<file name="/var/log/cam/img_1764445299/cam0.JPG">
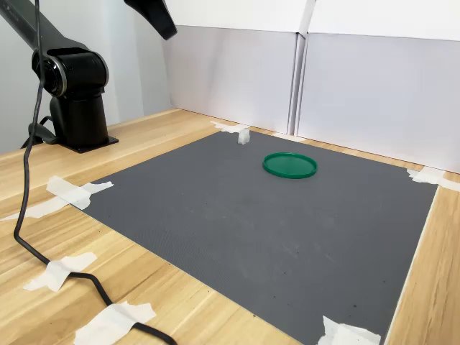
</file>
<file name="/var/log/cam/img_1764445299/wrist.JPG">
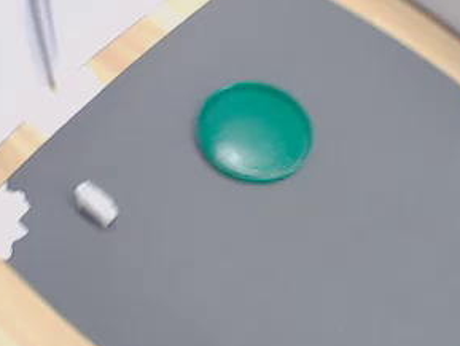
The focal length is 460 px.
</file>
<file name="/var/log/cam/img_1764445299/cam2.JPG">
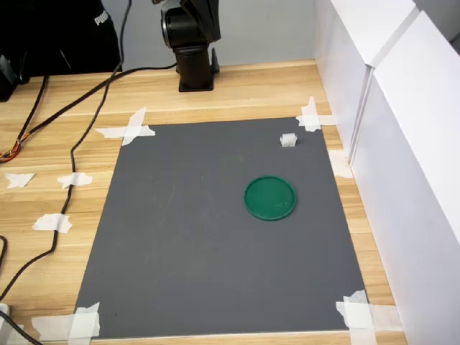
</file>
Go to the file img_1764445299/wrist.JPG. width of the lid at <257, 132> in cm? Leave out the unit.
8.6
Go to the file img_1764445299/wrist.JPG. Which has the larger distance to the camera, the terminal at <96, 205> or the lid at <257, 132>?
lid
